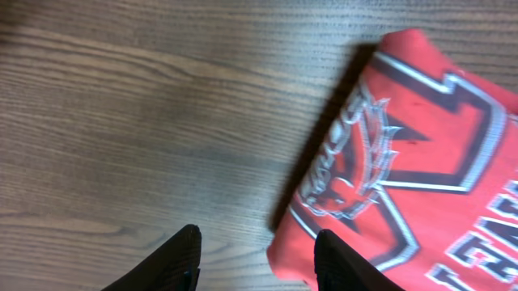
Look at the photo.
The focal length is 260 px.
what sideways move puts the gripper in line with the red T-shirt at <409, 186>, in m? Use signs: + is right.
0.10
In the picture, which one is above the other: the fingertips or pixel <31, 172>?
pixel <31, 172>
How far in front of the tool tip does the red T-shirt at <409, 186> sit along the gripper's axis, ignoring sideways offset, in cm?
7
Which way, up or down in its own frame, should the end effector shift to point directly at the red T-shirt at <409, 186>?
down
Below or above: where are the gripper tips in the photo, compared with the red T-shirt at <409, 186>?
below
